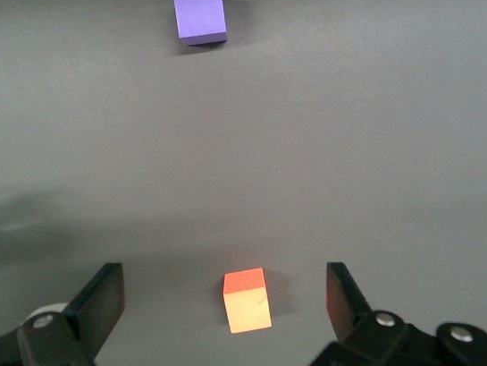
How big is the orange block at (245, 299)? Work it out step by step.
Physical span ≈ 8.6 cm
Endpoints: (241, 270), (251, 330)
Span in the image = sqrt((251 - 241)^2 + (330 - 270)^2) = 61 px
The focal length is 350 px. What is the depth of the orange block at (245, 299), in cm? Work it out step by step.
Depth = focal length * physical span / span in the image = 350 * 8.6 / 61 = 49.3 cm
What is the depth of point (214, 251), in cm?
54.7
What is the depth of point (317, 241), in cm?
54.7
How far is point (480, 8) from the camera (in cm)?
49.9
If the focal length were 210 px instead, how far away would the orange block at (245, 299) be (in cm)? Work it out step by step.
Depth = focal length * physical span / span in the image = 210 * 8.6 / 61 = 29.6 cm
